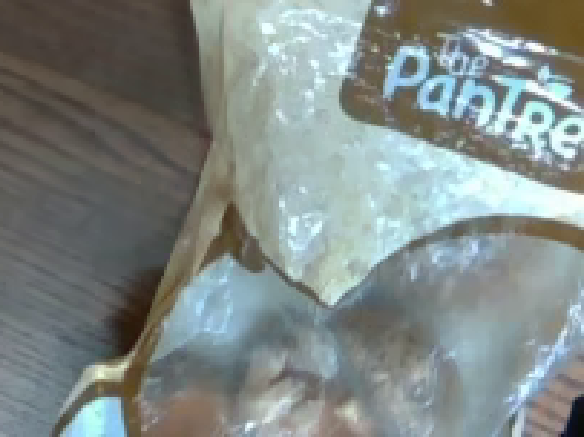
How far away does the point at (x=490, y=406) sit from the point where this was shot?
=> 9.4 inches
What's the distance from my viewpoint to the point at (x=191, y=225)?
=> 10.8 inches
is the camera less than 6.8 inches away from the point at (x=556, y=314)
(Y/N)
=> N
Depth of the point at (x=208, y=323) from the viewer?
=> 10.3 inches
Say the depth of the point at (x=41, y=254).
=> 11.1 inches
From the camera, how far is the point at (x=389, y=383)?
=> 9.7 inches
What depth would a depth sensor at the camera report for the point at (x=268, y=277)?
=> 9.9 inches
What's the spatial distance between the point at (x=268, y=277) and the point at (x=490, y=406)?
=> 2.4 inches
